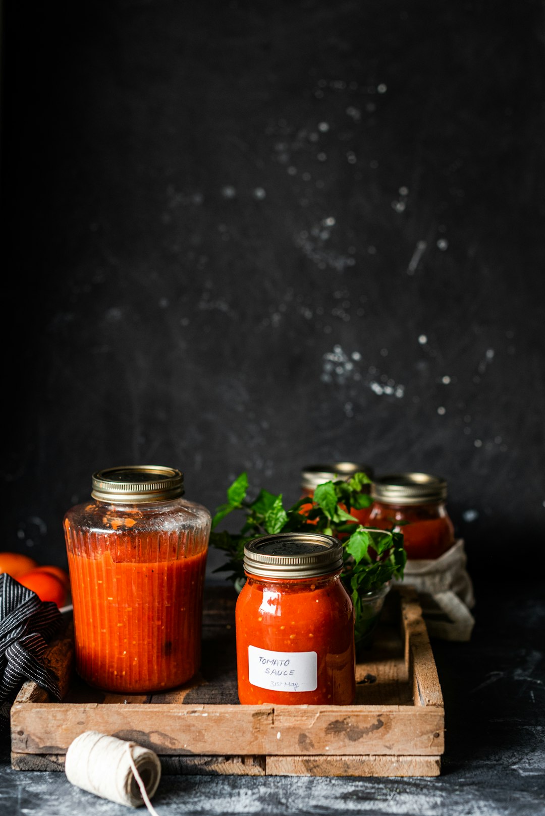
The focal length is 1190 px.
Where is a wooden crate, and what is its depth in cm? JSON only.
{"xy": [257, 731], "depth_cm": 83.4}
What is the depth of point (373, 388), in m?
1.326
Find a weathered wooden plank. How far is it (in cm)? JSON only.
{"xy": [233, 726], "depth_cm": 83.4}
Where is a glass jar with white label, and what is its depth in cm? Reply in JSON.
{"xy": [295, 623], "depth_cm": 83.9}
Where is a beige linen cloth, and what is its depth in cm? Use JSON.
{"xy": [444, 593], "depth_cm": 111.6}
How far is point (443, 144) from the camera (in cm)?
130.3
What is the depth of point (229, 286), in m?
1.320
